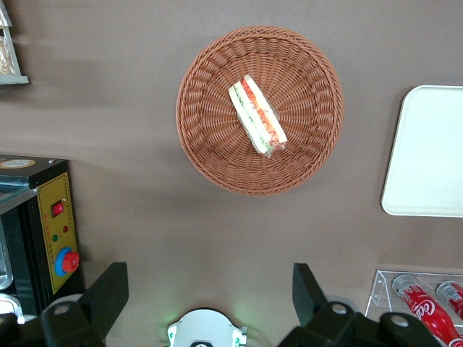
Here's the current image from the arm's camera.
- TCP correction for the basket near [293, 74] (centimeters): right by 12.3 and up by 17.9
- the basket near [293, 74] ahead of fingertips along the gripper's pointing direction (centimeters): 37.7
